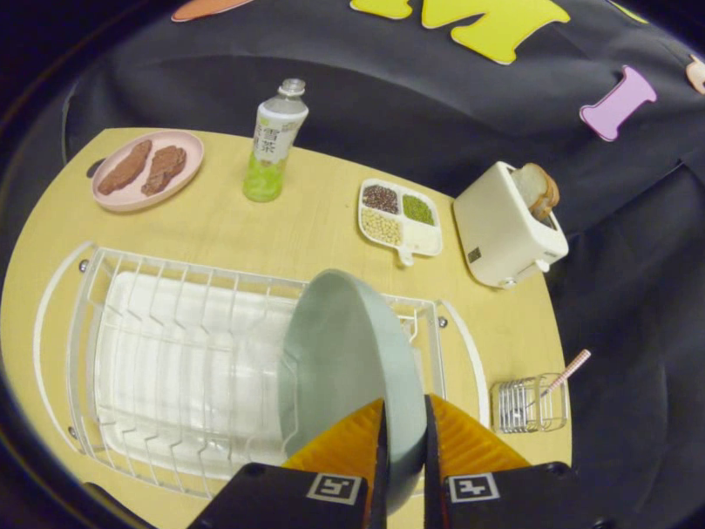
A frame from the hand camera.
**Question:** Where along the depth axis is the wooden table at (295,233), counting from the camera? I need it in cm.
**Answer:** The depth is 41.9 cm.

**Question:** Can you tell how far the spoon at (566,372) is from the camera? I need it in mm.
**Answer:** 272 mm or so.

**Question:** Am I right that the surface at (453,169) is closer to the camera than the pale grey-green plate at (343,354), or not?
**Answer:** No

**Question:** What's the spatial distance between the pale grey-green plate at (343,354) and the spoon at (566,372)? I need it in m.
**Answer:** approx 0.310 m

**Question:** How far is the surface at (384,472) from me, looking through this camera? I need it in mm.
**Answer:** I'd say 72 mm.

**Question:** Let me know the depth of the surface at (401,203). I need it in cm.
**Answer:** About 52.4 cm.

